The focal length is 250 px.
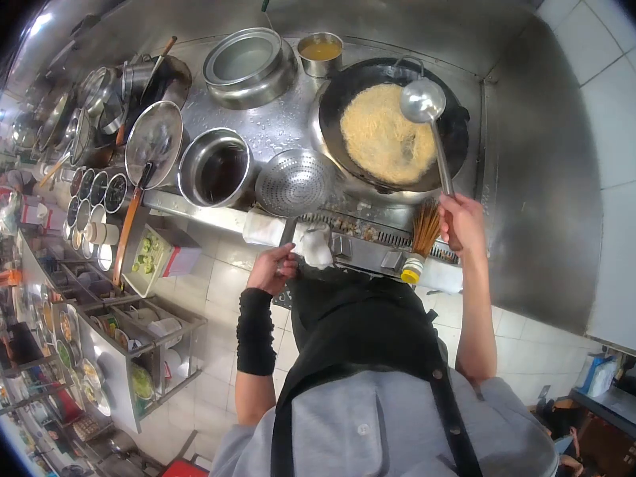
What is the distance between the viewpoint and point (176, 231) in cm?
162.0

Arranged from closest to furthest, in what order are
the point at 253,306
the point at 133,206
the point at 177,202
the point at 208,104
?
the point at 253,306 → the point at 133,206 → the point at 177,202 → the point at 208,104

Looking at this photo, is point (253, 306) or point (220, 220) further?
point (220, 220)

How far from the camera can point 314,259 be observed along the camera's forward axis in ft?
2.225

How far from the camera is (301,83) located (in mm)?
850

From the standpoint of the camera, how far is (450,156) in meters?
0.584

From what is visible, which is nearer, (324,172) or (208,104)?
(324,172)

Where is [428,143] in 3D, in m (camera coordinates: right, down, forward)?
(0.333, -0.293, 0.652)

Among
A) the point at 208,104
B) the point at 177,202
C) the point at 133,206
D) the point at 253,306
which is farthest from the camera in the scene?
the point at 208,104

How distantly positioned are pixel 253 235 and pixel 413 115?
2.019 ft

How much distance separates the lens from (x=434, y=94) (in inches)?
21.83

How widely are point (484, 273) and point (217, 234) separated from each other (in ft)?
5.336

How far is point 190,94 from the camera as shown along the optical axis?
88.0cm

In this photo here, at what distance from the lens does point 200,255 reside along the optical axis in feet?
5.475

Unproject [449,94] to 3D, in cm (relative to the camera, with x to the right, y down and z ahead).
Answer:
(43.2, -48.6, 62.5)

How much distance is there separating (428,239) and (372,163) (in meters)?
0.277

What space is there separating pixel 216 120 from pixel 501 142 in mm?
1153

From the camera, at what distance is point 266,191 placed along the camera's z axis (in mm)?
761

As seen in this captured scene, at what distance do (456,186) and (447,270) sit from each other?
0.312 m

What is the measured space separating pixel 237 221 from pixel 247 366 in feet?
1.588

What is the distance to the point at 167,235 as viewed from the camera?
157.0 centimetres

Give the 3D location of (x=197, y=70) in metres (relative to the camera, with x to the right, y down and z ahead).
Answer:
(-0.595, -0.818, 0.870)

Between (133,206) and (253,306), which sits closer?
(253,306)
